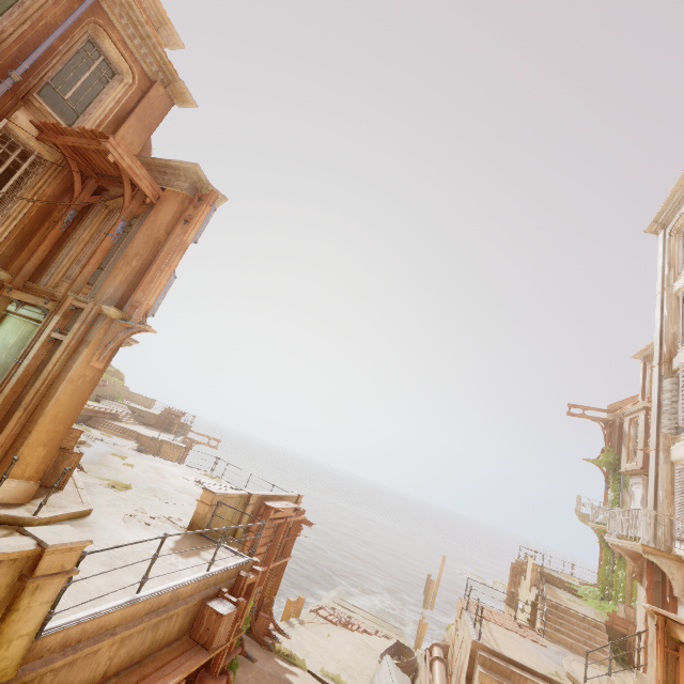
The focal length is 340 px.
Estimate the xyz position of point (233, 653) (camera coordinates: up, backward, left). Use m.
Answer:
(-7.74, -8.49, 2.69)

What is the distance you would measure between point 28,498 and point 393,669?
13.6m

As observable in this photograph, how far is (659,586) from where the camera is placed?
12.2 m

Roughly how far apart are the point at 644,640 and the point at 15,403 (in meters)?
20.0

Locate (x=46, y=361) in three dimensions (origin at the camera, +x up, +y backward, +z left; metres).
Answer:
(-0.46, -7.94, 6.86)

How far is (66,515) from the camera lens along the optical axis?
7.62 metres

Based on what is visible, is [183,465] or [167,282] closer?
[167,282]

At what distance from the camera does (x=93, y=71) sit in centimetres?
1016

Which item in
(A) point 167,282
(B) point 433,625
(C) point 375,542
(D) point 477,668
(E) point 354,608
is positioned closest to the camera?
(A) point 167,282

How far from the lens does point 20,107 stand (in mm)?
8648

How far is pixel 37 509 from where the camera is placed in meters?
6.95

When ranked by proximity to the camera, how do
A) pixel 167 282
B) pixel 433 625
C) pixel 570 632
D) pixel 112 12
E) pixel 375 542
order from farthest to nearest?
pixel 375 542, pixel 433 625, pixel 570 632, pixel 112 12, pixel 167 282

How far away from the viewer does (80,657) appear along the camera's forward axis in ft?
15.6

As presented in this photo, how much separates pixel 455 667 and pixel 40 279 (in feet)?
63.6

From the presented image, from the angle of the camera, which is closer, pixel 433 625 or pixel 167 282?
pixel 167 282

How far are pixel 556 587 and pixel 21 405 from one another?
101ft

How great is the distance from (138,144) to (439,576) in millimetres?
42691

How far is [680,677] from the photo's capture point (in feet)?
22.8

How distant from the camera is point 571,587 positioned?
75.5ft

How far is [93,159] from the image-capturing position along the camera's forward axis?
31.0 ft

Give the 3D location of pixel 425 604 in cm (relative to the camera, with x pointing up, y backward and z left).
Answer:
(-2611, -3403, -835)

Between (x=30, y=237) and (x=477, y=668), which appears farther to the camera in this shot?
(x=477, y=668)

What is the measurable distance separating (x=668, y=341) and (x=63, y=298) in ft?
73.6
